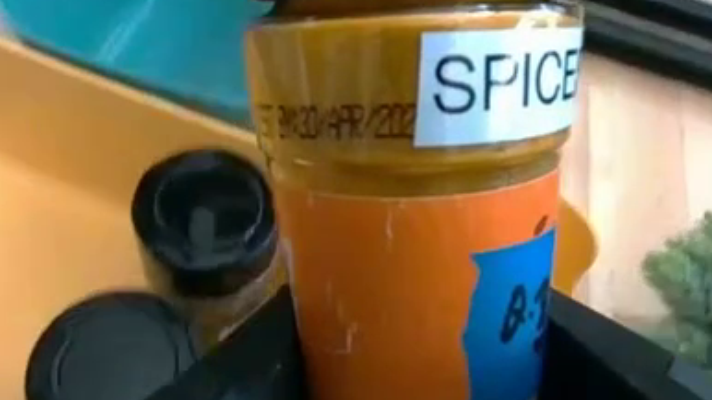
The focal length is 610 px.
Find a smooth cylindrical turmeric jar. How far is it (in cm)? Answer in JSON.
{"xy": [415, 235], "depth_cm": 7.1}
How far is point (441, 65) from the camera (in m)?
0.065
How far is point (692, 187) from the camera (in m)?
0.363
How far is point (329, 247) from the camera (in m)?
0.075
